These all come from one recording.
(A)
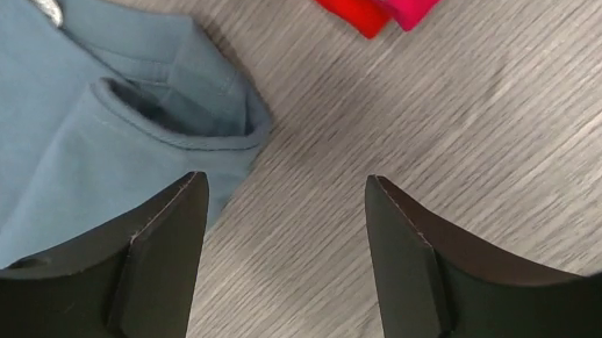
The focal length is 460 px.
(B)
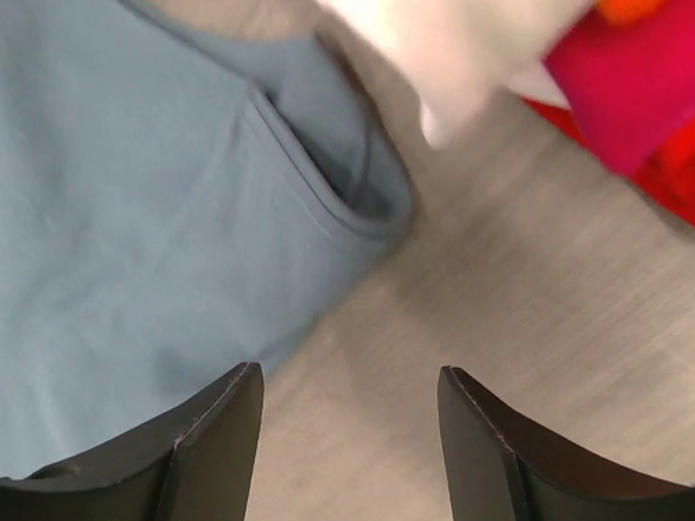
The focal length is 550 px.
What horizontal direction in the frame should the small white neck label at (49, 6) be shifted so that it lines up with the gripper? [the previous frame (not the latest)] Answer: right
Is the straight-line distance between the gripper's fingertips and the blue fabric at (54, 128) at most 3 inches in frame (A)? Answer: No
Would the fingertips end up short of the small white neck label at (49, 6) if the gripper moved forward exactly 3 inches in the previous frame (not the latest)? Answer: Yes
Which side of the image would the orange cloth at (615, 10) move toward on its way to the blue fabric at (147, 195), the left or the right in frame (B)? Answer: left
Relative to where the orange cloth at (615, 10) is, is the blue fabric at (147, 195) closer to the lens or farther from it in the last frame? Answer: farther
